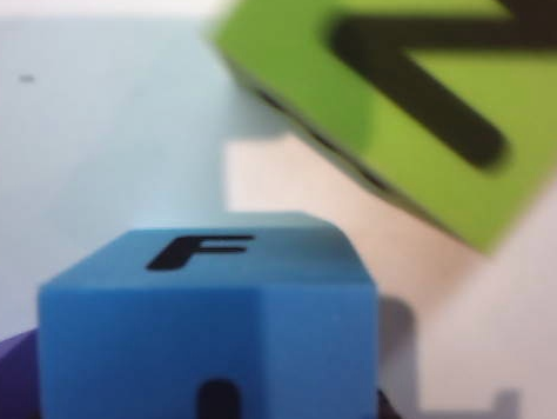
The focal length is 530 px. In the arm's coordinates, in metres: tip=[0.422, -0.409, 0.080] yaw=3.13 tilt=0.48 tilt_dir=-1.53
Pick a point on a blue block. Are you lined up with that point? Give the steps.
Blue block: at (196, 346)
Spot straight below the gripper: (223, 396)
Offset right in the image: about -0.001 m
Offset up in the image: about 0.016 m
Image right, in the arm's axes = (cos(yaw), sin(yaw)) = (cos(3.13), sin(3.13)) = (-1.000, 0.012)
Image up, in the arm's axes = (-sin(yaw), cos(yaw)) = (-0.012, -1.000)
Move = offset right * image right + offset up * image up = -0.001 * (-1.000, 0.012) + 0.016 * (-0.012, -1.000) = (0.001, -0.016) m
Target = tip + move = (0.422, -0.409) + (0.001, -0.016) = (0.423, -0.425) m
Distance to move = sqrt(0.001^2 + (-0.016)^2) = 0.016 m
Lined up (within 0.02 m)? 0.016 < 0.02, so yes
